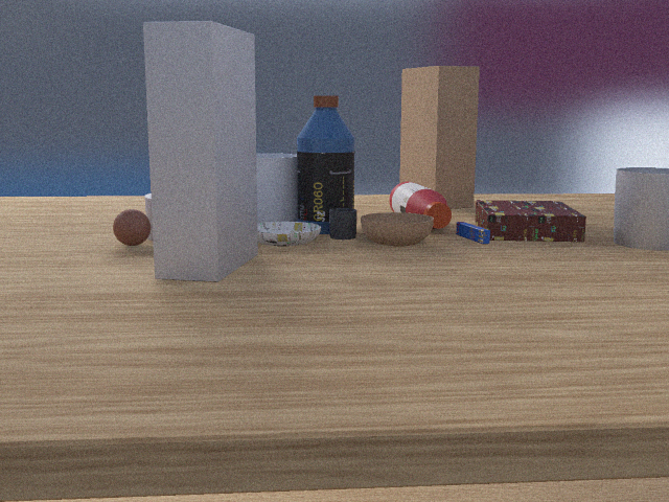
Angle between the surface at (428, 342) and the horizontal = 0 degrees
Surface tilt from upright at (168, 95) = 0 degrees
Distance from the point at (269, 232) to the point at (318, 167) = 9.5 cm
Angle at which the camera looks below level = 11 degrees
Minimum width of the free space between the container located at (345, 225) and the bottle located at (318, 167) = 0.8 cm
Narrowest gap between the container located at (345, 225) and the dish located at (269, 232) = 1.5 cm
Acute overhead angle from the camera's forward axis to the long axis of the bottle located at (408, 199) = 9 degrees
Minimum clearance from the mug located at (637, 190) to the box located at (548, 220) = 3.1 cm
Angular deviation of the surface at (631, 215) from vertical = 3 degrees
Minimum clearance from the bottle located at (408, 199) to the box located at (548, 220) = 3.9 cm
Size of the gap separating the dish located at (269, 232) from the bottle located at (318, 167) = 1.7 cm
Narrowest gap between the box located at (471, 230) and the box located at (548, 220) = 0.9 cm
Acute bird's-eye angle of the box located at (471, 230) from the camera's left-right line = 72 degrees
